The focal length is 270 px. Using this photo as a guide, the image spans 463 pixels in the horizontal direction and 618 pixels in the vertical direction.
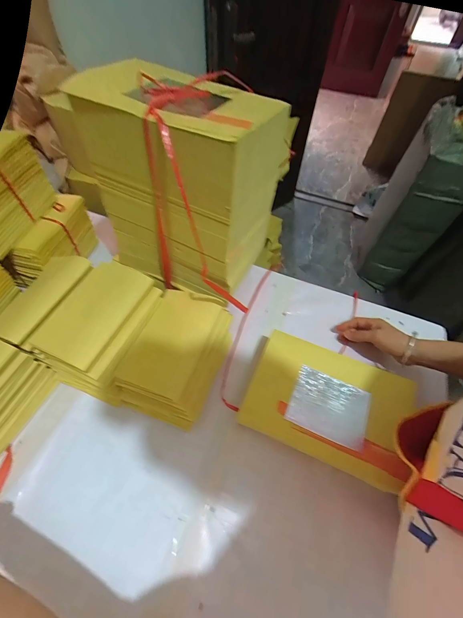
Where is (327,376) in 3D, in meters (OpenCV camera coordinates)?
(0.150, 0.106, 0.425)

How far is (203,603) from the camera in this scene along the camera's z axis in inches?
12.52

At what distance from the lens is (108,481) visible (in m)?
0.39

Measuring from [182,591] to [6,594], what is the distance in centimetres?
19.0

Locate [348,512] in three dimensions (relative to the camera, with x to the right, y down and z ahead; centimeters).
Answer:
(17.0, 29.6, 39.5)

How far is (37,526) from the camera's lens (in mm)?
351

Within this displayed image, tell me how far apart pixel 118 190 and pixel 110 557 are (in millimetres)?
490

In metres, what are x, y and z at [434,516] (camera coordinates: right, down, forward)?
(0.149, 0.153, 0.200)

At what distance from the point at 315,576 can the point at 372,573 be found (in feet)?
0.24

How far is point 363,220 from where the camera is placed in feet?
7.16

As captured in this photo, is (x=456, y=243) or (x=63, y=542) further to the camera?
(x=456, y=243)

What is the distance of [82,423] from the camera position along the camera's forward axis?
16.79 inches

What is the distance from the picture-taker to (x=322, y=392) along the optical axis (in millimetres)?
413

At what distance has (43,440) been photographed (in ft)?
1.35

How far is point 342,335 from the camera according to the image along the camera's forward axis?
499mm

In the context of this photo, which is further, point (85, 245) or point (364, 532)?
point (85, 245)

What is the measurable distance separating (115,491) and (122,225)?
0.41 meters

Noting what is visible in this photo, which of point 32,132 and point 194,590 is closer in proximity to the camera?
point 194,590

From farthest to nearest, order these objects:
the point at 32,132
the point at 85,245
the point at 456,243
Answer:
the point at 456,243 > the point at 32,132 > the point at 85,245

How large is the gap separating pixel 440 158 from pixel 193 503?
56.61 inches

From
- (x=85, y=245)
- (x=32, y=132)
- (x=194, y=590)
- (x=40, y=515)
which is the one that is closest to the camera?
(x=194, y=590)

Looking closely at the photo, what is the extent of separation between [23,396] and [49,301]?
154mm

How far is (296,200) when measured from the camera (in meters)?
2.40
